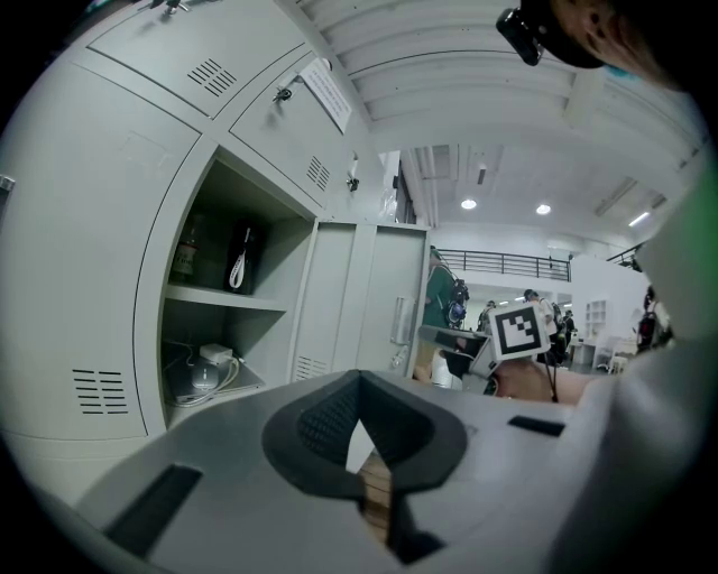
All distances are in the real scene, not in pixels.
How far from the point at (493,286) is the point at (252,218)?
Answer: approximately 654.4 cm
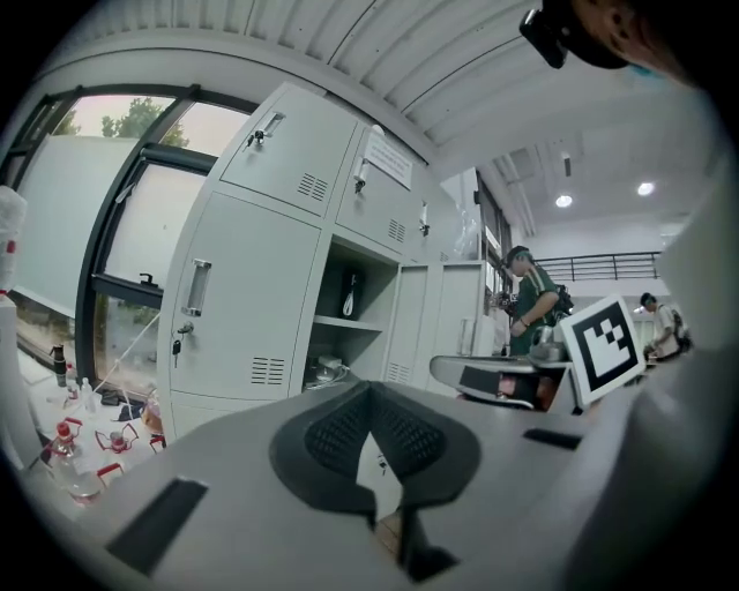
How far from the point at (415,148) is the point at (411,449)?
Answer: approximately 193.3 cm
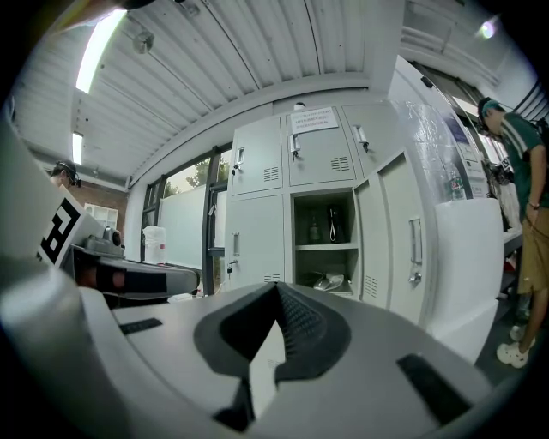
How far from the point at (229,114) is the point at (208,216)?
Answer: approximately 138.2 cm
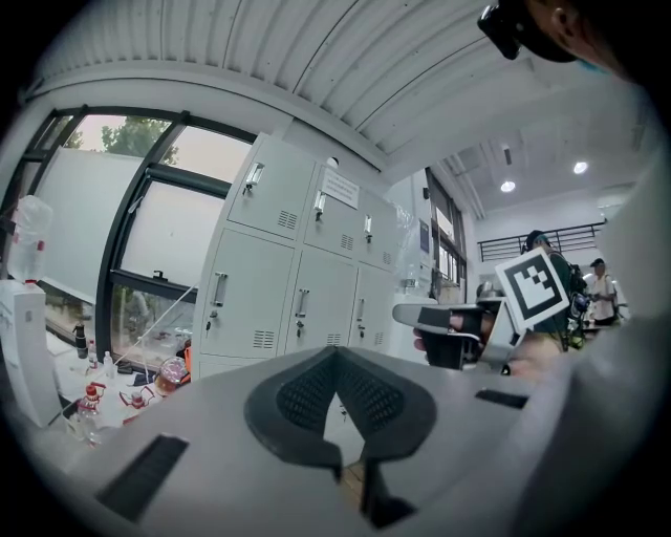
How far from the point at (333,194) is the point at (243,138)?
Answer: approximately 127.3 cm
